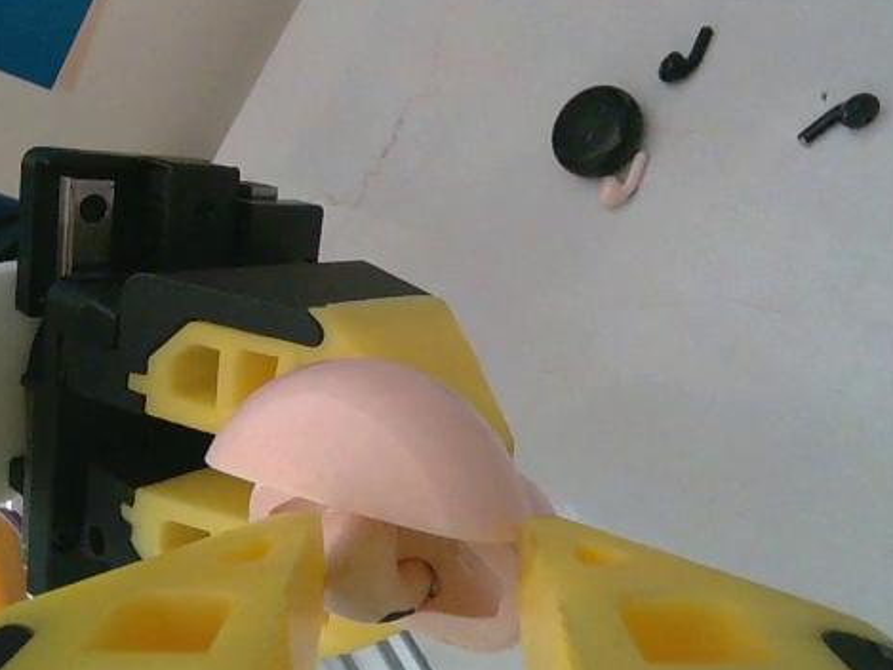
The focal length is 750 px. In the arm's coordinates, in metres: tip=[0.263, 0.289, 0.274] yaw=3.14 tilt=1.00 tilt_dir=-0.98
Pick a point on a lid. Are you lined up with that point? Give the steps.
Lid: pixel (358, 444)
Spot straight below the gripper: (422, 548)
Error right in the image ≈ -0.001 m
Error up in the image ≈ 0.012 m
Image right, in the arm's axes = (cos(yaw), sin(yaw)) = (cos(3.14), sin(3.14)) = (-1.000, 0.002)
Image up, in the arm's axes = (-sin(yaw), cos(yaw)) = (-0.002, -1.000)
Move = error right × image right + error up × image up = -0.001 × (-1.000, 0.002) + 0.012 × (-0.002, -1.000) = (0.001, -0.012) m
Target = tip + move = (0.263, 0.289) + (0.001, -0.012) = (0.264, 0.277) m
Distance to move = √(0.001² + (-0.012)²) = 0.012 m
Lined up (within 0.02 m)? 0.012 < 0.02, so yes
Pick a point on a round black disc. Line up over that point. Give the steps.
Round black disc: pixel (595, 128)
Spot straight below the gripper: (422, 548)
Error right in the image ≈ -0.091 m (as if seen from straight overhead; perspective puts the point's pixel right of the landing spot)
Error up in the image ≈ 0.193 m
Image right, in the arm's axes = (cos(yaw), sin(yaw)) = (cos(3.14), sin(3.14)) = (-1.000, 0.002)
Image up, in the arm's axes = (-sin(yaw), cos(yaw)) = (-0.002, -1.000)
Move = error right × image right + error up × image up = -0.091 × (-1.000, 0.002) + 0.193 × (-0.002, -1.000) = (0.091, -0.193) m
Target = tip + move = (0.263, 0.289) + (0.091, -0.193) = (0.354, 0.096) m
Distance to move = √(0.091² + (-0.193)²) = 0.213 m
Lined up already (within 0.02 m)? 0.213 ≥ 0.02, so no
